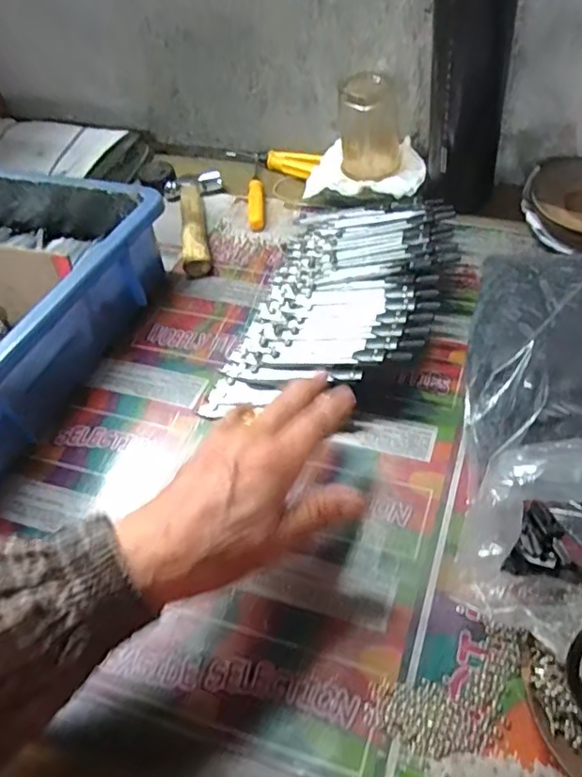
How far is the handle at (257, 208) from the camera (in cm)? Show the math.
Opposite edges: (256, 177), (256, 232)
Actual span ≈ 5.6 cm
Span in the image = 232 − 177 = 55 px
Focal length ≈ 550 px
Distance = focal length × actual span / span in the image = 550 × 5.6 / 55 = 56.0 cm
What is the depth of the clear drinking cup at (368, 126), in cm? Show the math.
Opposite edges: (364, 71), (373, 180)
Actual span ≈ 10.6 cm
Span in the image = √((373 − 364)² + (180 − 71)²) = 109 px
Distance = focal length × actual span / span in the image = 550 × 10.6 / 109 = 53.5 cm
